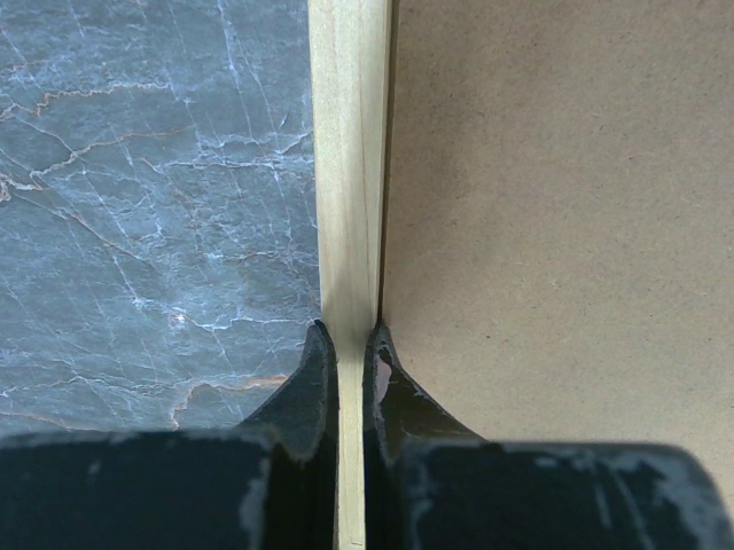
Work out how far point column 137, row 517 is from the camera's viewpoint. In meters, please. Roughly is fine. 0.03 meters.
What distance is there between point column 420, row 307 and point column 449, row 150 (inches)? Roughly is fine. 2 inches.
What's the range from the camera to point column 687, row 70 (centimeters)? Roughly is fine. 10 centimeters.
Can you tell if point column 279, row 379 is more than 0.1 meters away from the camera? Yes.
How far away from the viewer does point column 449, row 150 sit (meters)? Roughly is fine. 0.12 meters.
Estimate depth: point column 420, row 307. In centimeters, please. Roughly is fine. 15 centimeters.
